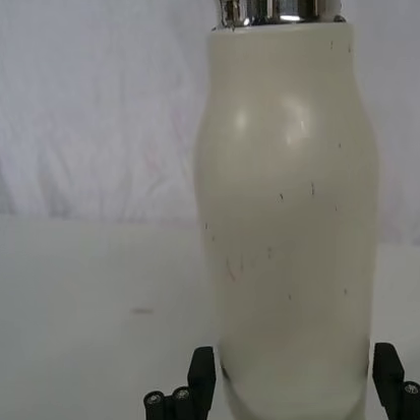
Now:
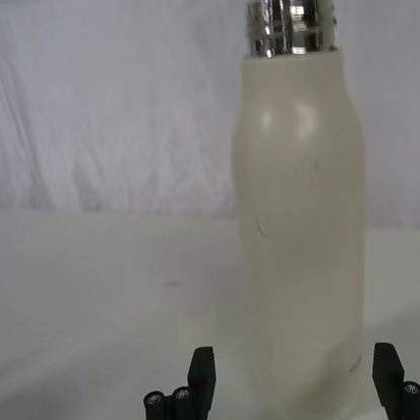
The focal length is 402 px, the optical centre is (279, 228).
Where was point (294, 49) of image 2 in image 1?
[283, 18]
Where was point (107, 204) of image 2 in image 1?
[75, 209]
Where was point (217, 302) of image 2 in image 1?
[187, 332]
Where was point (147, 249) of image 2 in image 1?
[113, 264]
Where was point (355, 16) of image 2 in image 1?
[353, 8]
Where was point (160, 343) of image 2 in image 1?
[114, 386]
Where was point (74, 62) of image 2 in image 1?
[39, 50]
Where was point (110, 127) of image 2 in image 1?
[79, 124]
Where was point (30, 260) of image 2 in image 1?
out of view
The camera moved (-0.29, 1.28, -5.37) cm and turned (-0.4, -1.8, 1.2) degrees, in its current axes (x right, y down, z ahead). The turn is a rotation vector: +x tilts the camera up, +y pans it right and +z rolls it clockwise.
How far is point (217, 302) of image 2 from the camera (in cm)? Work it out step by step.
Same point in image 1: (187, 332)
Lens distortion: small
With the camera's turn undone = (187, 332) rotated by (0.4, 1.8, -1.2) degrees = (202, 330)
Parallax in y = 330 − 302 = 28 px
Pixels from centre = 330 − 228 = 102 px
Depth = (focal length × move down − pixels from centre × move ahead) ÷ parallax = (402 × 1.28 − 102 × (-5.37)) ÷ 28 = (514.56 − (-547.74)) ÷ 28 = 1062.3 ÷ 28 = 37.9 cm
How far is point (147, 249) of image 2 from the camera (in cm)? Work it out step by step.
Same point in image 1: (113, 264)
Lens distortion: small
With the camera's turn undone = (113, 264) rotated by (0.4, 1.8, -1.2) degrees = (128, 264)
Parallax in x = 128 − 147 = -19 px
Pixels from centre = 128 − 279 = -151 px
Depth = (focal length × move right − pixels from centre × move ahead) ÷ parallax = (402 × (-0.29) − (-151) × (-5.37)) ÷ (-19) = (-116.58 − 810.87) ÷ (-19) = -927.45 ÷ (-19) = 48.8 cm
